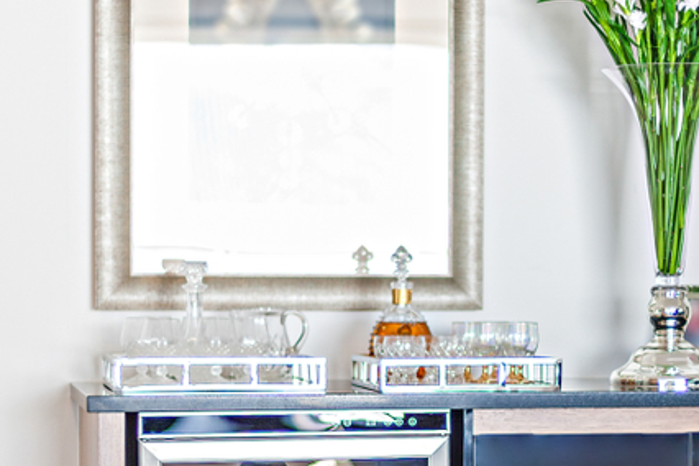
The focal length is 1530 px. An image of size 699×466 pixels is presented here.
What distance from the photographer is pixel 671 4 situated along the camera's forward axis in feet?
11.1

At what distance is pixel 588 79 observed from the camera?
3.68m

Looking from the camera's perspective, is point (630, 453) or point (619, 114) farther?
point (619, 114)

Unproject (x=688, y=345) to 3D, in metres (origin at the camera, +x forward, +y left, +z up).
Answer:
(3.34, -0.75, -0.25)

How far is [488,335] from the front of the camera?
3224 millimetres

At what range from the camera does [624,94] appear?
11.5ft

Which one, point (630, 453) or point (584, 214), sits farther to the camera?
point (584, 214)

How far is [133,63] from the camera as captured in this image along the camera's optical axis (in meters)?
3.56

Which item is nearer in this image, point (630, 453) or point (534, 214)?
point (630, 453)

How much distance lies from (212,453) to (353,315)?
0.71m

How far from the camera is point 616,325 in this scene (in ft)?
12.0

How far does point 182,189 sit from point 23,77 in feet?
1.41

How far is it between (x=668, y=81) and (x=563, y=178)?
1.38 ft

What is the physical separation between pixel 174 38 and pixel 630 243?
1183mm

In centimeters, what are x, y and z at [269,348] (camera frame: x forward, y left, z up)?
(320, 17, -24)

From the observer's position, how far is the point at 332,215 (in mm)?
3612

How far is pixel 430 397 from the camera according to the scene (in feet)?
9.99

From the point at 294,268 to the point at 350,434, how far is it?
66cm

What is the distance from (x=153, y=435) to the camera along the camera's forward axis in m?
2.98

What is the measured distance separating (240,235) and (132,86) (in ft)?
1.37

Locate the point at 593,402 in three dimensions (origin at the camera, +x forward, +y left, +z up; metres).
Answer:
(3.09, -0.50, -0.35)
